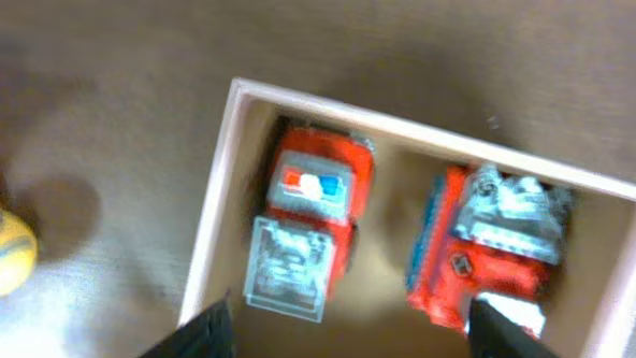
How far off are the gripper fingertips from the yellow ball? Measure in inches. Tell me briefly.
=> Close to 10.2 in.
